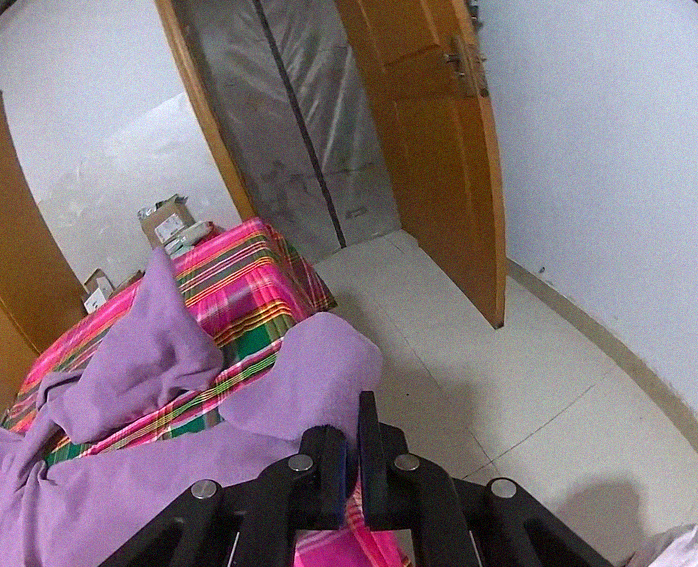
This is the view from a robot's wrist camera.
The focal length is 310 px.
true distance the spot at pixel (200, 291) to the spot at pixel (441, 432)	31.0 inches
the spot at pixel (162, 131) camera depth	42.4 inches
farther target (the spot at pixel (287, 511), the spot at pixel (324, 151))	the spot at pixel (324, 151)
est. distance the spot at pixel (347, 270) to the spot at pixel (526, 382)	45.1 inches
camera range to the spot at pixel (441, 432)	33.1 inches
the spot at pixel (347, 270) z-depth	69.5 inches
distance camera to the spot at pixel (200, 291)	16.8 inches
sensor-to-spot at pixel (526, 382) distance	34.2 inches
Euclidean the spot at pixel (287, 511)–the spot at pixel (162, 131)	58.9 inches
